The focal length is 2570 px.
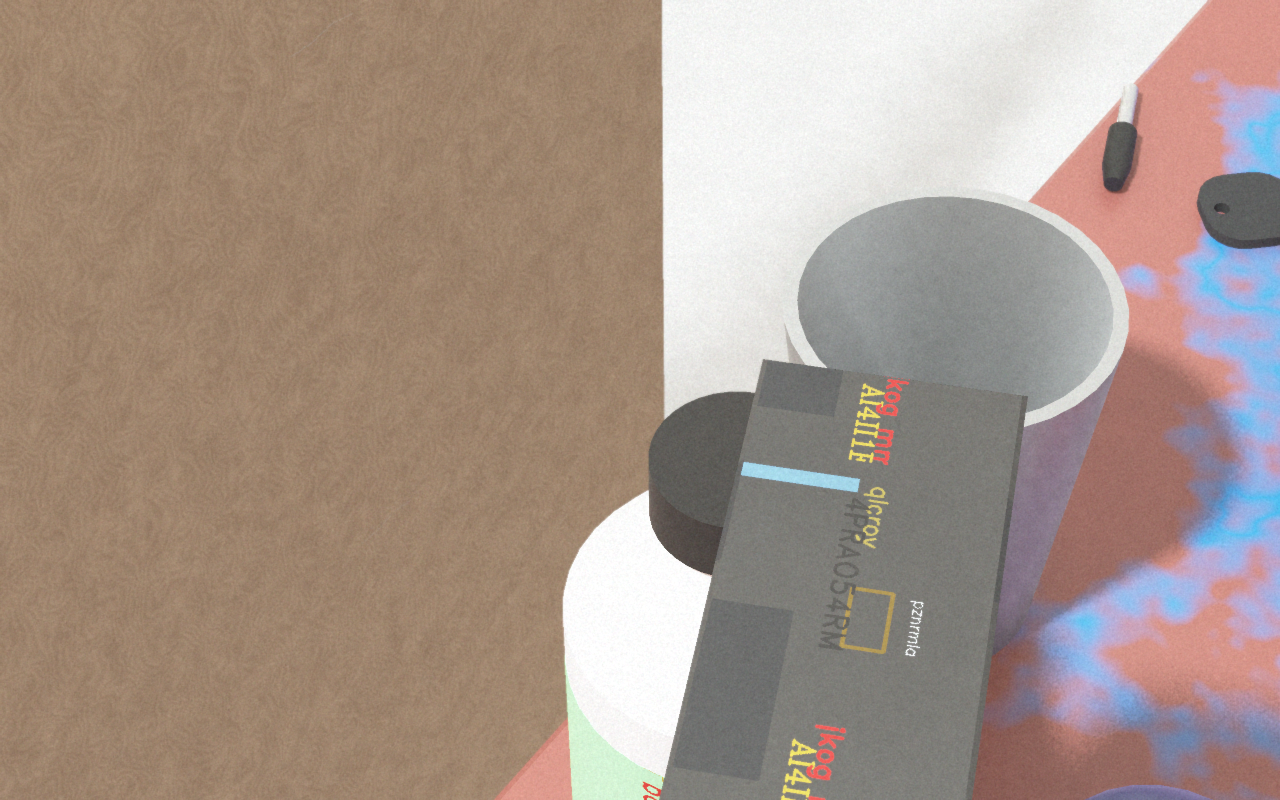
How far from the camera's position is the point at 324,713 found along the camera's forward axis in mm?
1105

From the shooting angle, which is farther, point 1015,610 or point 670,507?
point 1015,610

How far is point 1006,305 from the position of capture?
1.760ft

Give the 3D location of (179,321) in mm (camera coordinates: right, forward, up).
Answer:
(-159, 885, 27)

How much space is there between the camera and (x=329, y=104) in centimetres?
90.4

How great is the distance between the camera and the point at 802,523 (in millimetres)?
338

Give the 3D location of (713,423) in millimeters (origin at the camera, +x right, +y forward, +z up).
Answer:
(12, 429, -4)

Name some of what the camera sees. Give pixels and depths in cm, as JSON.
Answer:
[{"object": "plug", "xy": [1120, 142], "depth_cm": 65.4}]

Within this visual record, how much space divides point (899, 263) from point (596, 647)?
13.1cm

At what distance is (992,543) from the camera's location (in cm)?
33.6

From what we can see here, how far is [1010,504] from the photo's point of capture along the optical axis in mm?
341

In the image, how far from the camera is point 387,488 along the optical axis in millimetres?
1064

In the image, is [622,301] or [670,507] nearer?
[670,507]

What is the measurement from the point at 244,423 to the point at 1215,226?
0.43 m

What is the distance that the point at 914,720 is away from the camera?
1.039 feet

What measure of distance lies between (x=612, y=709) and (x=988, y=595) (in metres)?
0.12

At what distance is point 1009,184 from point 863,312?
1195 mm

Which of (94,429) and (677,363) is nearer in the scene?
(94,429)
